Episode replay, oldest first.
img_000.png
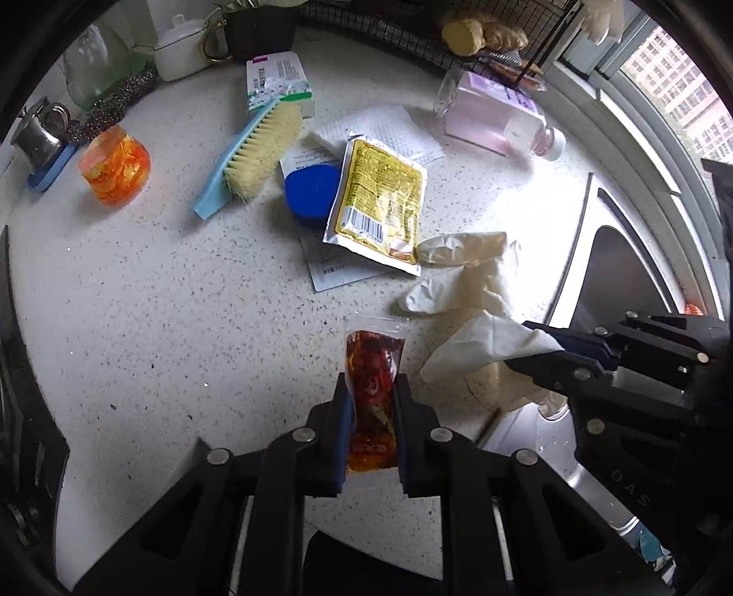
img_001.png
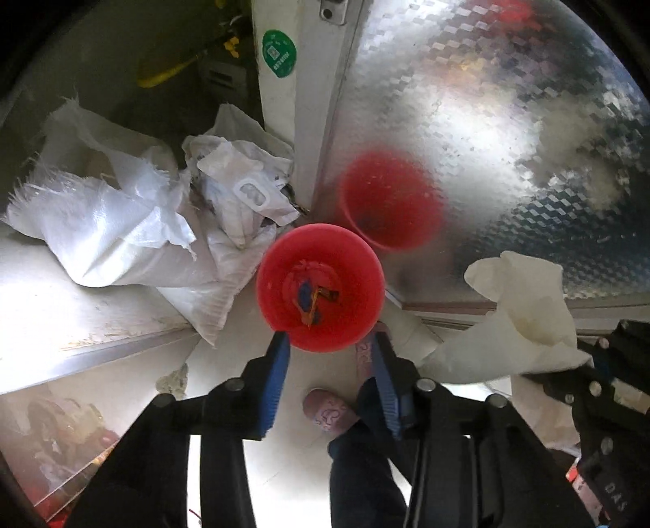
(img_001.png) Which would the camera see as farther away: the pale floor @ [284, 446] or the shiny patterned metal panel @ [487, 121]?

The pale floor

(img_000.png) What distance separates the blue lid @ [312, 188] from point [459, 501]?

178 millimeters

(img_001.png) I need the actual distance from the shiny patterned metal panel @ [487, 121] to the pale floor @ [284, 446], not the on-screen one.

795 millimeters

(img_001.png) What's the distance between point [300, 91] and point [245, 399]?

233 millimeters

